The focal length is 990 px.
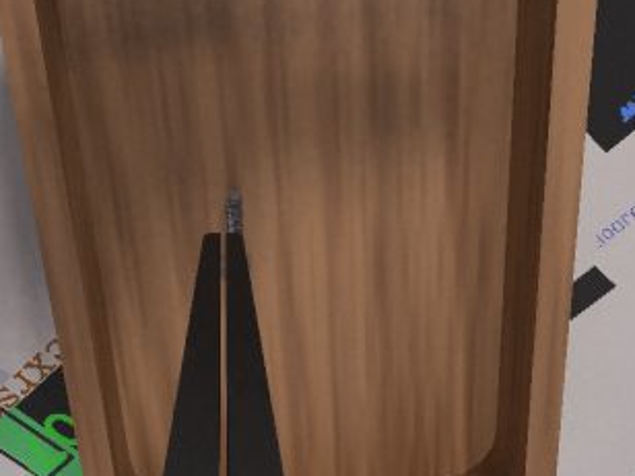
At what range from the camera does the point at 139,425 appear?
265 mm

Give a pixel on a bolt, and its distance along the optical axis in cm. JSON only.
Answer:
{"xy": [234, 221], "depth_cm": 23.0}

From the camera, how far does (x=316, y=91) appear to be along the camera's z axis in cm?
22.1

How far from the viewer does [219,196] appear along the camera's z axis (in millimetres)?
232

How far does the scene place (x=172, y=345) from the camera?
0.25 meters

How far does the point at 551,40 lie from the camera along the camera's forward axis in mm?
197

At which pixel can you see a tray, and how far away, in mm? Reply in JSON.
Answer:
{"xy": [339, 141], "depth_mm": 228}

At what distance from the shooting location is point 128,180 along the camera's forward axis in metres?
0.23
